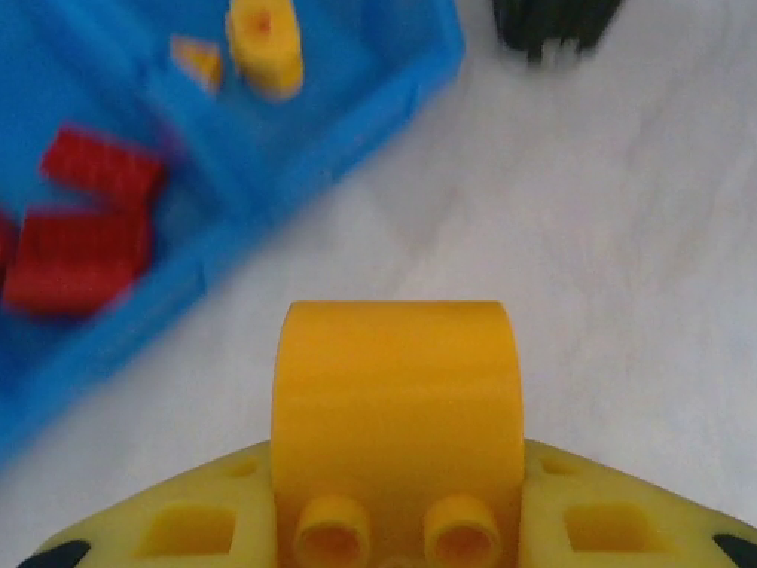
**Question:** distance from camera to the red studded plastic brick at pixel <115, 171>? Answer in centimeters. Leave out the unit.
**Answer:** 32.9

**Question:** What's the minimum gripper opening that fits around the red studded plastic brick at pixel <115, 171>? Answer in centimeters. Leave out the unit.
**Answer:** 3.3

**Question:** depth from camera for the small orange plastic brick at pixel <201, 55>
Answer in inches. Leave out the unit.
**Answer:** 14.4

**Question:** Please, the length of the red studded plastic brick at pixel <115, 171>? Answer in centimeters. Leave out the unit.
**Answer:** 6.6

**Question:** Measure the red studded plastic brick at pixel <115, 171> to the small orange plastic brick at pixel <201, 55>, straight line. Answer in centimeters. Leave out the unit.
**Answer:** 9.3

